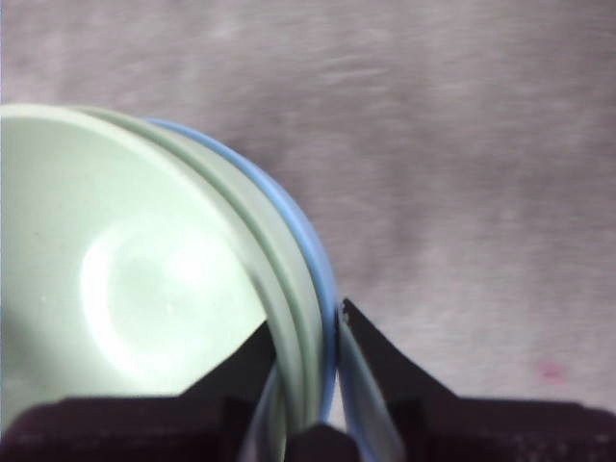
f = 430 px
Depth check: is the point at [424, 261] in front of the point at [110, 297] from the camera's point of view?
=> no
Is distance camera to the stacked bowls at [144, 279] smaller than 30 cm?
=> yes
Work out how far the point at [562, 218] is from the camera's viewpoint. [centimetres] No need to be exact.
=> 19 cm
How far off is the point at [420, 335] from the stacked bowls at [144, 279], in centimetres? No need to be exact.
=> 12 cm
